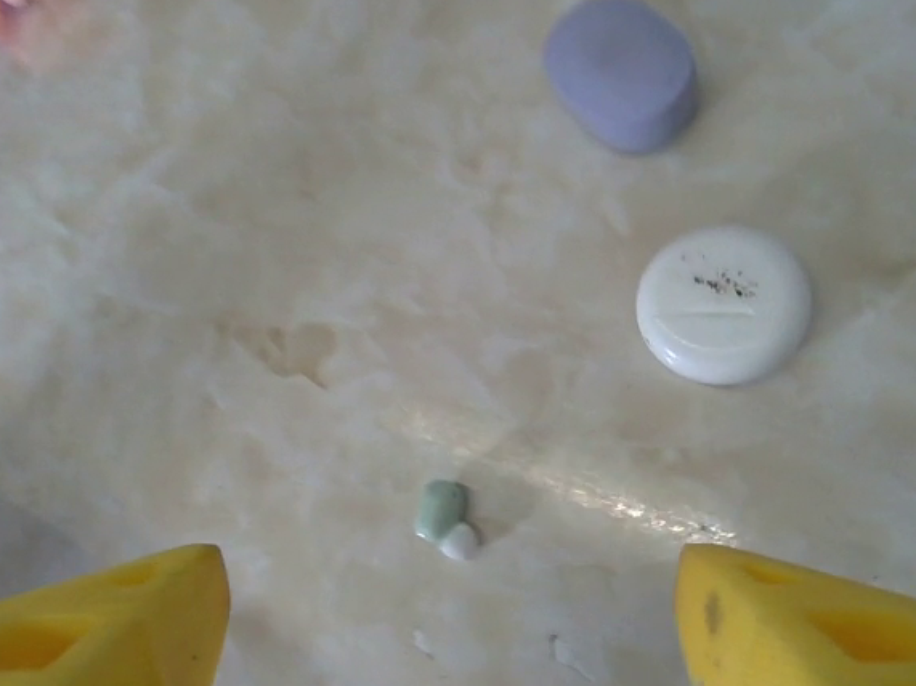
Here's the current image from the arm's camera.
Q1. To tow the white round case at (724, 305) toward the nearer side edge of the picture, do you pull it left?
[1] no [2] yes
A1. 1

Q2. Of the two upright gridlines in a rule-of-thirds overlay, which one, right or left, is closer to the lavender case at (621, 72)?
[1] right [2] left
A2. 1

